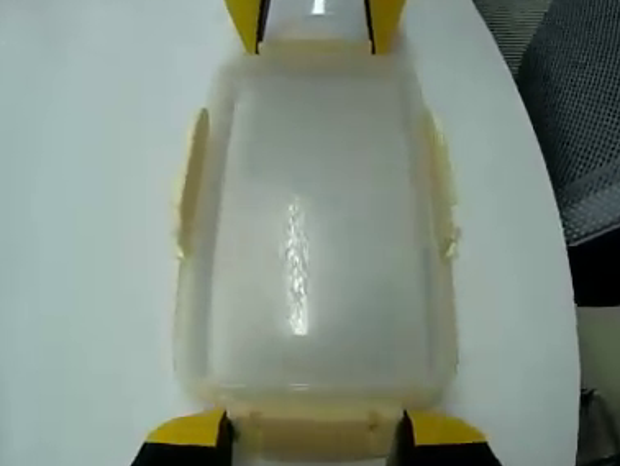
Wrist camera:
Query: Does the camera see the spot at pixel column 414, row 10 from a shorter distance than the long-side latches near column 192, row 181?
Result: no
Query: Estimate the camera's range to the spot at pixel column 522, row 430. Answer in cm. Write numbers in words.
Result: eleven centimetres
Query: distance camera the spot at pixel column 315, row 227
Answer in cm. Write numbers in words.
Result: fourteen centimetres
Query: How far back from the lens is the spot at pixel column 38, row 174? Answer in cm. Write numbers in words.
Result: eighteen centimetres
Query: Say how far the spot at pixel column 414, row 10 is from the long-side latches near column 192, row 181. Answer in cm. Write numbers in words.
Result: twenty centimetres
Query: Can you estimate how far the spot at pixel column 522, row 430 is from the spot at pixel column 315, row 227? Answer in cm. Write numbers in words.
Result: thirteen centimetres
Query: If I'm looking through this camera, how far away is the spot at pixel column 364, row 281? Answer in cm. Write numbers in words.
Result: thirteen centimetres
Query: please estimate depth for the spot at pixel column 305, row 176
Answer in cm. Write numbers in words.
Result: fifteen centimetres
